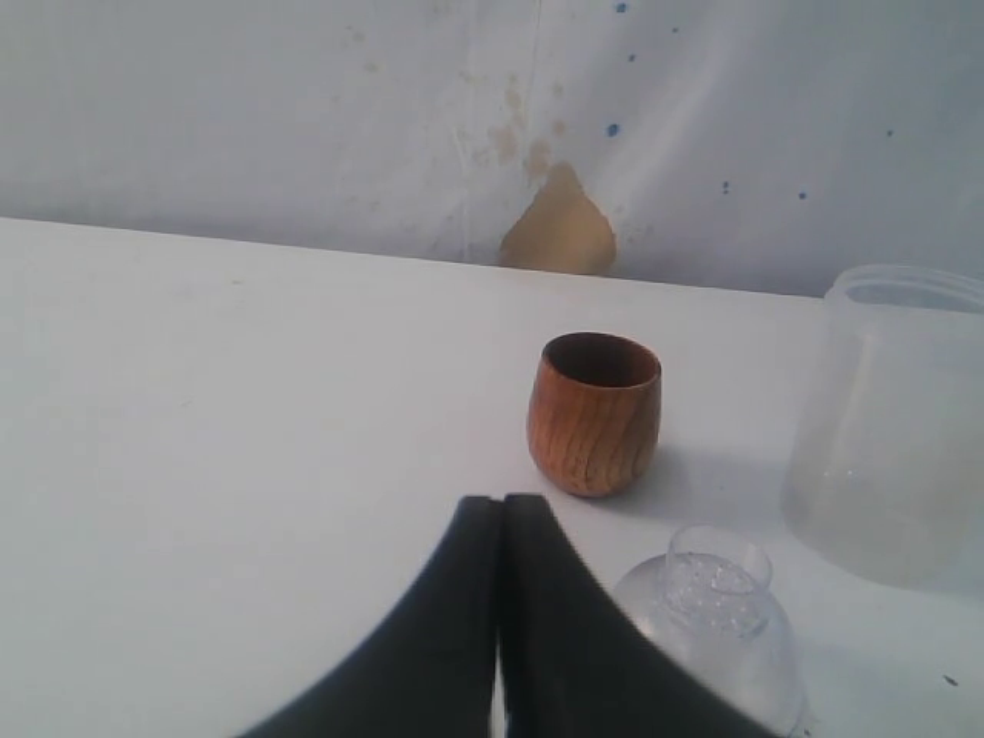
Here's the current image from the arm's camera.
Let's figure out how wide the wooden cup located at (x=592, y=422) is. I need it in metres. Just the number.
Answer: 0.070
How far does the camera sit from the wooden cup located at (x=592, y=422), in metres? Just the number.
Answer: 0.392
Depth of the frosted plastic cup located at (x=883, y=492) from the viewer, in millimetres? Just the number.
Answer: 369
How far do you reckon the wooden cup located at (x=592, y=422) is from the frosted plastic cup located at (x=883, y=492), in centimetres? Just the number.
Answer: 14.2
